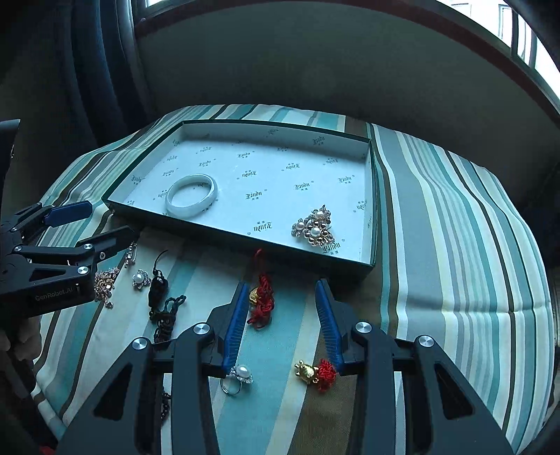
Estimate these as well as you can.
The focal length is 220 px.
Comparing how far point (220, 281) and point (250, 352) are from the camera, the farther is point (220, 281).
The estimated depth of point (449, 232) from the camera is 8.6 inches.
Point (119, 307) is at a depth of 6.5 inches.
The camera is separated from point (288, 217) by 9.0 inches.
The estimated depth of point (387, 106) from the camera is 22.1 inches.
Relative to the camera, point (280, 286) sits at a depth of 7.3 inches.
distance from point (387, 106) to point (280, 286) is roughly 27.5 inches
